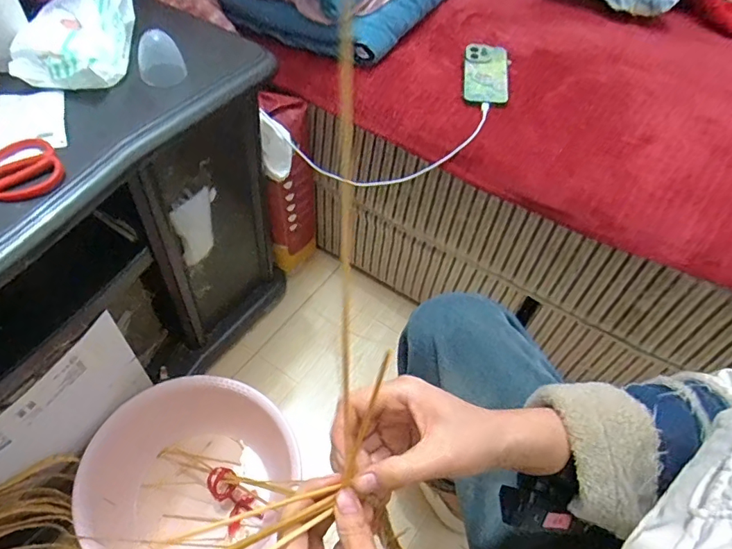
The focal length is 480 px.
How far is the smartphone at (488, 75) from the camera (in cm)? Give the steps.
Edges: (485, 44), (485, 105)
Actual span parallel to the image plane ≈ 10.3 cm
Span in the image = 105 - 44 = 61 px
Distance = focal length · actual span / span in the image = 480 · 10.3 / 61 = 81.0 cm
